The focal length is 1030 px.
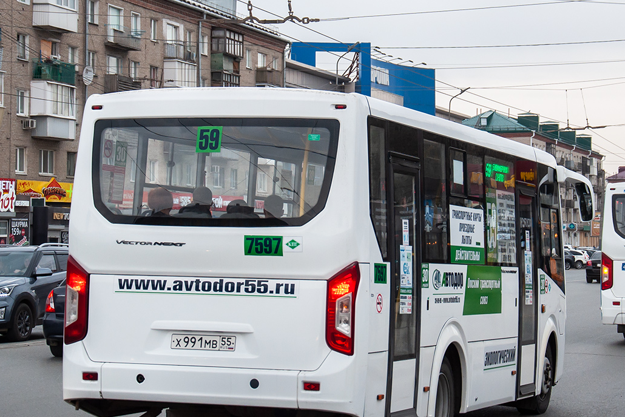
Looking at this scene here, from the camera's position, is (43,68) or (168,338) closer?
(168,338)

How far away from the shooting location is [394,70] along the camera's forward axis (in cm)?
4071

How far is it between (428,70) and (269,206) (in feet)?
115

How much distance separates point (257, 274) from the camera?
6787mm

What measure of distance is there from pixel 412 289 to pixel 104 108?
8.45ft

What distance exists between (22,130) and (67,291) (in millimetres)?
40827

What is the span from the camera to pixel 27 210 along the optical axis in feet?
151

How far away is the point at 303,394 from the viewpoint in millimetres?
6660

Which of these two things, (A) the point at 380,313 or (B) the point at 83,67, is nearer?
(A) the point at 380,313

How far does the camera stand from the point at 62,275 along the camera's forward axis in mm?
19161

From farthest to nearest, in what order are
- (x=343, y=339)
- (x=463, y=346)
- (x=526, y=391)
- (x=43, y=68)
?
(x=43, y=68) → (x=526, y=391) → (x=463, y=346) → (x=343, y=339)

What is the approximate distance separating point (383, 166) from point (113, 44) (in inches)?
1814

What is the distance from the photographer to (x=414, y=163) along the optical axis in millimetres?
7756

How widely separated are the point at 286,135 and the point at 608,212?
13.7 metres

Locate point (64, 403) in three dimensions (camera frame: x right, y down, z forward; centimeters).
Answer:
(-254, 200, 1070)

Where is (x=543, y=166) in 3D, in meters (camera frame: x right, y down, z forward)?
(2.48, -0.45, 11.01)

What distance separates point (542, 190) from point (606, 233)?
8.83 metres

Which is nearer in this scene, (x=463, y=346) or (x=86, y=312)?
(x=86, y=312)

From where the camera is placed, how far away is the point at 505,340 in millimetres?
9457

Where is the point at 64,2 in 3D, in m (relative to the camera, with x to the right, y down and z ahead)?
(-11.52, -9.59, 48.30)

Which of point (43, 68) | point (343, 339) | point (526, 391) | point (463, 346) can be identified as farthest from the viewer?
point (43, 68)

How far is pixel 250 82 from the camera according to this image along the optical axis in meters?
63.1

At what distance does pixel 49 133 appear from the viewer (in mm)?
46727
